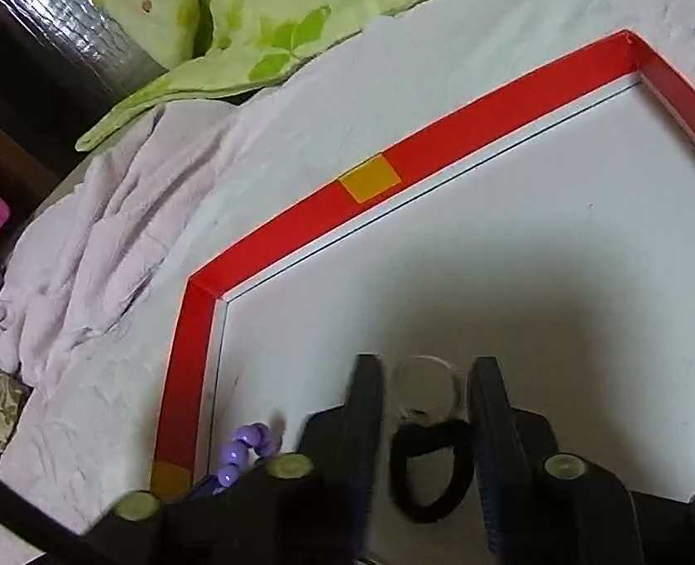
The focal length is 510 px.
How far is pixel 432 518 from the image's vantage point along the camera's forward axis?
152 mm

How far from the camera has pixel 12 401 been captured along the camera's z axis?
562 millimetres

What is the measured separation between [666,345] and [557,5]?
236 mm

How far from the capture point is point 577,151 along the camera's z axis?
0.623 feet

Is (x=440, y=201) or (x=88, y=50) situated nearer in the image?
(x=440, y=201)

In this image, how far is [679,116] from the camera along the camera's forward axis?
0.16 m

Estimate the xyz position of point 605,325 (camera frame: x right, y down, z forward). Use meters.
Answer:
(0.082, 0.015, 0.149)

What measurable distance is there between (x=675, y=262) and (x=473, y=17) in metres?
0.25

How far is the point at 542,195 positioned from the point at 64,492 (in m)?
0.41

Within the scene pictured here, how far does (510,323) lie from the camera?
172 mm

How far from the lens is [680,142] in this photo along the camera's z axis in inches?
6.25

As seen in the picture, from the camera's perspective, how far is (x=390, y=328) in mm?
207

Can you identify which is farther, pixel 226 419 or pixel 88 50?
pixel 88 50

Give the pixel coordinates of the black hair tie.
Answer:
(430, 470)

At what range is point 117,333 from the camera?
1.456 feet

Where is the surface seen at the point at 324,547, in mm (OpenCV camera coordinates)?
(-4, 39, 68)

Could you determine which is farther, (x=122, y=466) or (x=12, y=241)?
(x=12, y=241)

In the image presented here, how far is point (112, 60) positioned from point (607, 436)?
962 mm
